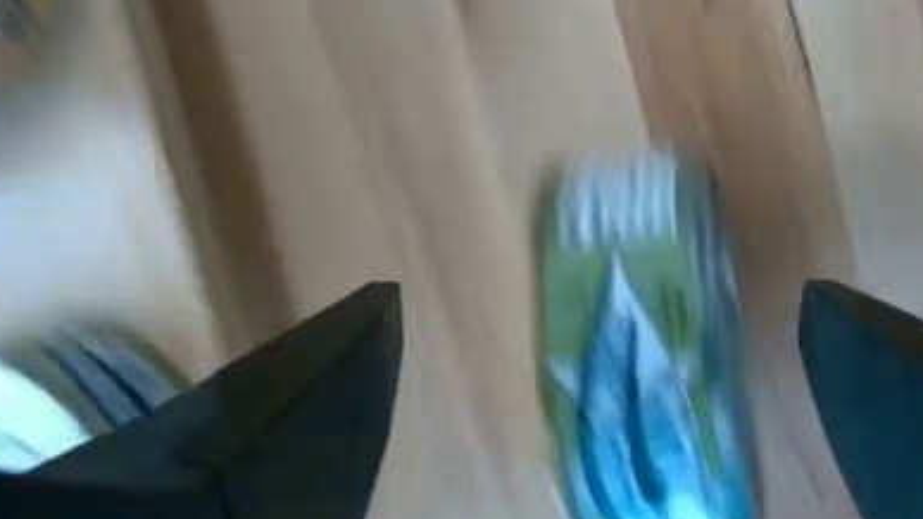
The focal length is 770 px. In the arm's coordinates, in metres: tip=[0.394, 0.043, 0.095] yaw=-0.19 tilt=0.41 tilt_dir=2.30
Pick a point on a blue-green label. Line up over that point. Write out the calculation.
Blue-green label: pixel (643, 391)
Where the gripper would land: (705, 220)
Gap right in the picture ≈ -0.005 m
Gap up in the picture ≈ -0.027 m
Picture right, in the arm's axes = (cos(yaw), sin(yaw)) = (cos(-0.19), sin(-0.19)) = (0.982, -0.189)
Picture up, in the arm's axes = (-sin(yaw), cos(yaw)) = (0.189, 0.982)
Move = gap right * picture right + gap up * picture up = -0.005 * (0.982, -0.189) + (-0.027) * (0.189, 0.982) = (-0.010, -0.026) m
Goal = tip + move = (0.394, 0.043) + (-0.010, -0.026) = (0.384, 0.017) m
Length of the move = sqrt((-0.010)^2 + (-0.026)^2) = 0.028 m
Lined up to begin with (within 0.02 m)? 0.028 >= 0.02, so no
